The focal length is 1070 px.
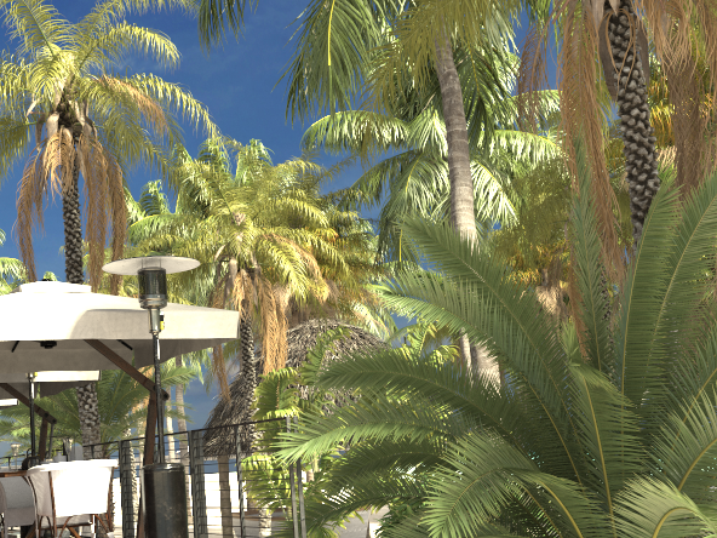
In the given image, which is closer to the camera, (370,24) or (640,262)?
(640,262)

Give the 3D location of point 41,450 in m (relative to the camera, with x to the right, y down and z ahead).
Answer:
(-3.57, 2.04, 11.85)

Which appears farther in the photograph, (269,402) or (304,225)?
(304,225)

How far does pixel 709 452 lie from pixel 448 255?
2525 mm

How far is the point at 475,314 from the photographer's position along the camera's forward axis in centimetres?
768

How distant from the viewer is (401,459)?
9.21m

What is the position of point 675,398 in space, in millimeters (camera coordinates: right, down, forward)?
(2257, 926, 7808)

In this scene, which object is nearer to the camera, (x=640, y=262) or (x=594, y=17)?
(x=640, y=262)

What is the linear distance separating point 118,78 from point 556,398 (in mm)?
16887

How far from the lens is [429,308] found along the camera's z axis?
7.42 meters

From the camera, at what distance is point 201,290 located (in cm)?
4198

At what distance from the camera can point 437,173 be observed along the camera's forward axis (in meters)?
31.7

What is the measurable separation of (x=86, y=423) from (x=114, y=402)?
65.7 inches

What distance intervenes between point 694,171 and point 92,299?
20.6 feet

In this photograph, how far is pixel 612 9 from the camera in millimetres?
10869

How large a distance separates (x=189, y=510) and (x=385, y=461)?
40.7 meters

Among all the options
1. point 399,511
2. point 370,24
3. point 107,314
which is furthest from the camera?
point 370,24

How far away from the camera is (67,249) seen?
22369 mm

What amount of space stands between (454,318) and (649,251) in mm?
1363

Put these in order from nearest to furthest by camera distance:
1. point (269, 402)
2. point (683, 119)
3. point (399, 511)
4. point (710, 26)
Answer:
point (710, 26)
point (683, 119)
point (399, 511)
point (269, 402)

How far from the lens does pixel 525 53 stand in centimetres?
1151

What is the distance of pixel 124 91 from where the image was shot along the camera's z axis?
864 inches

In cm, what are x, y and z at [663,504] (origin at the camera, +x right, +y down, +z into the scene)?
(190, 148, 681)
